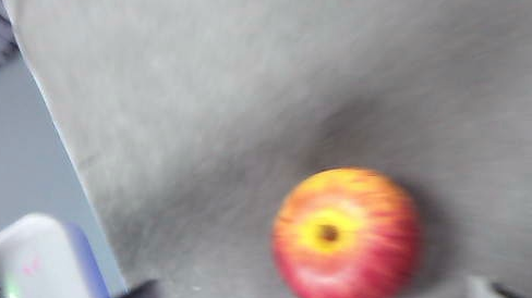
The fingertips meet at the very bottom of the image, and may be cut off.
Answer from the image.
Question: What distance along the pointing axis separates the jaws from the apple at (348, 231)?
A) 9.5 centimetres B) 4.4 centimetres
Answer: A)

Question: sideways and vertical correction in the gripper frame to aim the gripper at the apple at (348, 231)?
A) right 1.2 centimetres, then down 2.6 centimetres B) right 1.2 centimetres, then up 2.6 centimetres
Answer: A)

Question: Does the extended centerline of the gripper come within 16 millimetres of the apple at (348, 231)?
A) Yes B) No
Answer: B)

